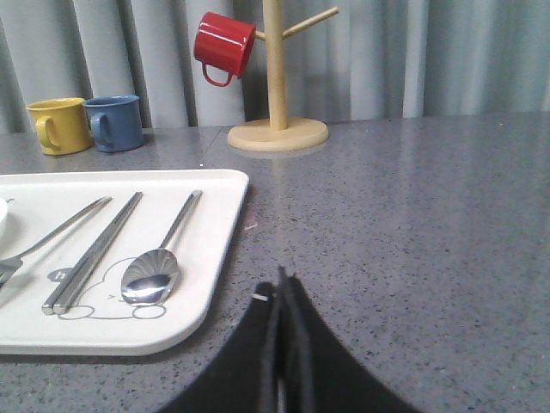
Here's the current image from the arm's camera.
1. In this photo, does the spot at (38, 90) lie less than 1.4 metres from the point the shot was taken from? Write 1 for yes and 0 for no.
1
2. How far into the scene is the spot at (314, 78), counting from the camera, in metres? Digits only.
0.696
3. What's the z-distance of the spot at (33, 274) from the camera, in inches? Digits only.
12.2
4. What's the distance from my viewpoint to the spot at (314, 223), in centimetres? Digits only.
36.2
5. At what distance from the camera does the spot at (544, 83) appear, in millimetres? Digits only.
665
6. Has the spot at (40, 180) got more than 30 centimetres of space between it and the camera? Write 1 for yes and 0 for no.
1
